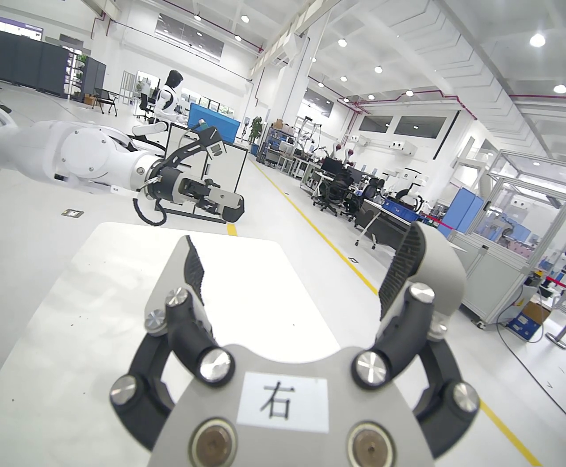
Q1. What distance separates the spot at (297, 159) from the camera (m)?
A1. about 6.68 meters

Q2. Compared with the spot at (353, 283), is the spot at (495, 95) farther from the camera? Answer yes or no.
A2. yes

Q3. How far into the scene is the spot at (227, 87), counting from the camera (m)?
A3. about 7.15 meters

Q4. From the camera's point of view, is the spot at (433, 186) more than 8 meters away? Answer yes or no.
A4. no

